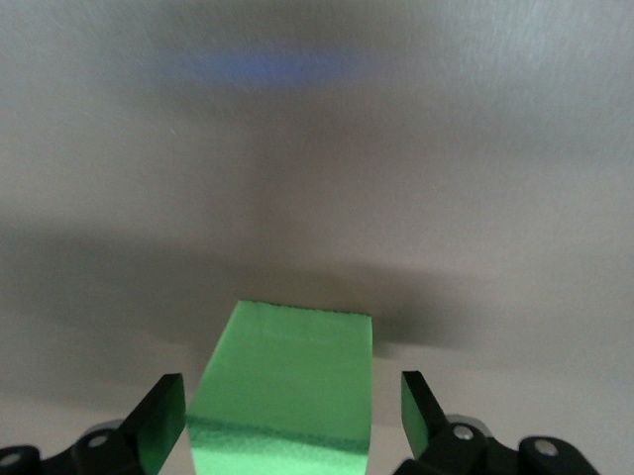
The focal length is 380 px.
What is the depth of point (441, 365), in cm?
17.3
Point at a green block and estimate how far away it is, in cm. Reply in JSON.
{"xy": [282, 401], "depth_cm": 12.9}
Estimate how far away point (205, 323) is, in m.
0.178
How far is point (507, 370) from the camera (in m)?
0.170
